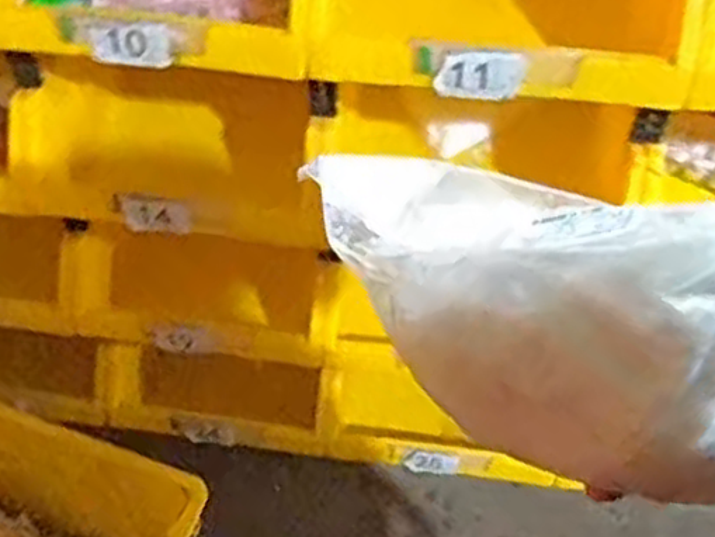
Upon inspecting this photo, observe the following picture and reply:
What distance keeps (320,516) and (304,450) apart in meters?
0.104

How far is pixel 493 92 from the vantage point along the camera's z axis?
891 millimetres

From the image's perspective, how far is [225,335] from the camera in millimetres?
1318

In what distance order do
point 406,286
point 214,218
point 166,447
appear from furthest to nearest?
point 166,447 → point 214,218 → point 406,286

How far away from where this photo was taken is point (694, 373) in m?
0.378

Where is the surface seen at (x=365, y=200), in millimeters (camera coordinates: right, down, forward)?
(3, -33, 452)

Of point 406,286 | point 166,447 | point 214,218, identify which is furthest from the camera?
point 166,447

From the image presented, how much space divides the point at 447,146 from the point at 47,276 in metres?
0.593

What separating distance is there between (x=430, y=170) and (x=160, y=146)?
0.882 m

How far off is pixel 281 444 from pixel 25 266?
1.511ft

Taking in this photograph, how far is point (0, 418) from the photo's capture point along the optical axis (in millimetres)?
1230

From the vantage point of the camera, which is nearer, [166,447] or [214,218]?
[214,218]

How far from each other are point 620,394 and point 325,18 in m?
0.578

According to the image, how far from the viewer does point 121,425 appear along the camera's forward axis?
1.475 m

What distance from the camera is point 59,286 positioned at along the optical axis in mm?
1338

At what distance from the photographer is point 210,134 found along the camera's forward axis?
4.263 ft

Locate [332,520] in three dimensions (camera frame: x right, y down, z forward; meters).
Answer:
(-0.041, 0.378, 1.470)

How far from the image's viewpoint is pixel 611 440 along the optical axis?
405 mm

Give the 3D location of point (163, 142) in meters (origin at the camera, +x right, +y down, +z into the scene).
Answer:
(-0.265, -0.172, 1.282)

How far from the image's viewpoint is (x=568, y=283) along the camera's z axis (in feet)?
1.236

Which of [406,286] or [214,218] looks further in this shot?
[214,218]

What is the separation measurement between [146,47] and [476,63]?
31.6cm
